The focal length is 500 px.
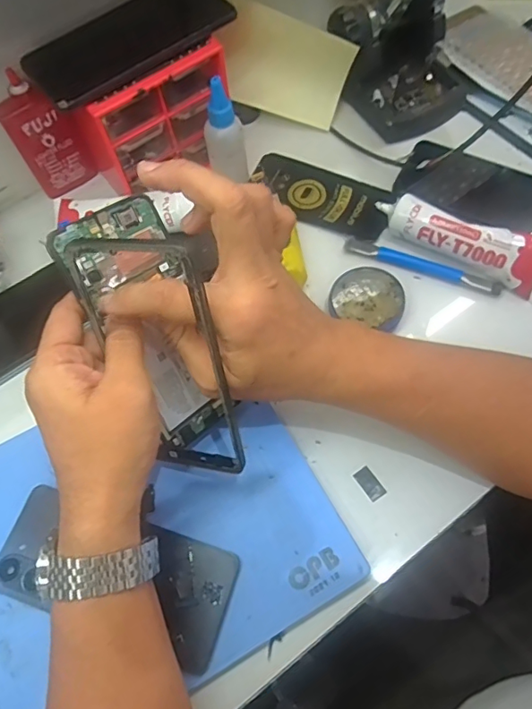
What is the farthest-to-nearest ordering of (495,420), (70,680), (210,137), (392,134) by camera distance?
(392,134)
(210,137)
(495,420)
(70,680)

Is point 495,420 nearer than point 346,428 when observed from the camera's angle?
Yes

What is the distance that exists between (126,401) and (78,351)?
49 millimetres

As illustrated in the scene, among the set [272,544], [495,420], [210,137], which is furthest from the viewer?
[210,137]

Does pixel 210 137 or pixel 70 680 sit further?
pixel 210 137

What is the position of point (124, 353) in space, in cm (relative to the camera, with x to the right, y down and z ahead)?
(-8.1, -0.1, 28.6)

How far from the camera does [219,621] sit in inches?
13.10

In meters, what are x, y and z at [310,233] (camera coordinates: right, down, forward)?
(0.042, -0.115, 0.475)

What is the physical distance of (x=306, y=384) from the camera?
0.309 meters

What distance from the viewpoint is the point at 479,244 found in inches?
16.32

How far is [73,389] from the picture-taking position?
0.887ft

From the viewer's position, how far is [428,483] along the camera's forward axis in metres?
0.374

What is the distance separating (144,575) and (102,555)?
30mm

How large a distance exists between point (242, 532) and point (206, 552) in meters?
0.028

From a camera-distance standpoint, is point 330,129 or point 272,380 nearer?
point 272,380

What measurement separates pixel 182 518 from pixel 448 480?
0.646ft

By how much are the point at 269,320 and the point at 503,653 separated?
1.402ft

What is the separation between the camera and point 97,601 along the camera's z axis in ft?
0.879

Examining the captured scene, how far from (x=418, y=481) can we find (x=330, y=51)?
391mm

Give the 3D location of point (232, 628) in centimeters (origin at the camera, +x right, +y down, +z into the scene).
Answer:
(-2.2, 18.1, 33.1)

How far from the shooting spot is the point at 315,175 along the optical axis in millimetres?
507

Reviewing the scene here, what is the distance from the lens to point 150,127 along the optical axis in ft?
1.441

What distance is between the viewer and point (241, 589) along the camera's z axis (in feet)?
1.120
